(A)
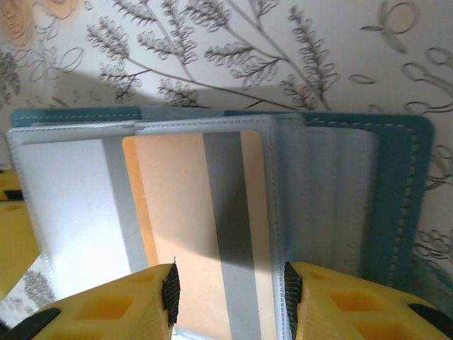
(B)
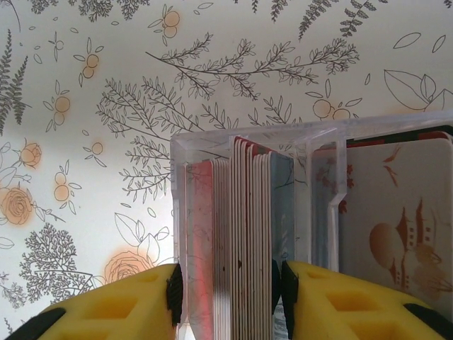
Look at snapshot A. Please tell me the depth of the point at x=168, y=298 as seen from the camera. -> 7.9cm
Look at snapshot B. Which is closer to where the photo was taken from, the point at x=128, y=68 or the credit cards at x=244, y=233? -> the credit cards at x=244, y=233
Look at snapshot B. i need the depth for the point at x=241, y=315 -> 8.3cm
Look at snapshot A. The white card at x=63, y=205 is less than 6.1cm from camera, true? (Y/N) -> N
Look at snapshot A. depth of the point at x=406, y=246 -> 8.1cm
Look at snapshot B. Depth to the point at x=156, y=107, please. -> 17.0cm
